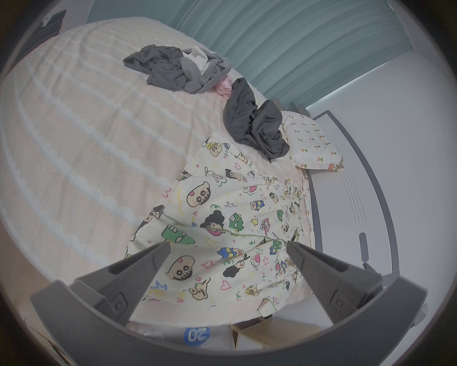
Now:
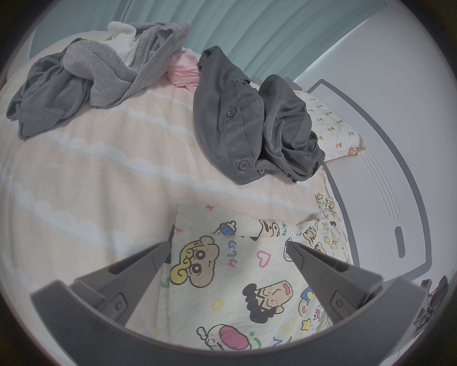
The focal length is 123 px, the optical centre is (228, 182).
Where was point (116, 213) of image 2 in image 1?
[194, 125]
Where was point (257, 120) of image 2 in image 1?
[247, 115]
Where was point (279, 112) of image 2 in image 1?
[264, 118]
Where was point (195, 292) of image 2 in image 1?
[210, 154]
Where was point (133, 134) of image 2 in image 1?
[201, 108]
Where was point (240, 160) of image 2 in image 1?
[238, 129]
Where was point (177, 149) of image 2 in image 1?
[215, 119]
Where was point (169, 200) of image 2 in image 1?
[210, 131]
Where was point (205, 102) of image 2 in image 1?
[230, 105]
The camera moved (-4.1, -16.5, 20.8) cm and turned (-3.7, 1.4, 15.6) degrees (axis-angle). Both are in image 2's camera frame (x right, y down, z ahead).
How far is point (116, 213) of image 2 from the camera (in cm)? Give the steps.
In image 1: (194, 125)
Lens distortion: too large to triangulate
Depth by eye ≈ 8.0 cm
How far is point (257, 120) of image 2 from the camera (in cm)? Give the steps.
In image 1: (247, 115)
Lens distortion: too large to triangulate
Depth by eye ≈ 12.9 cm
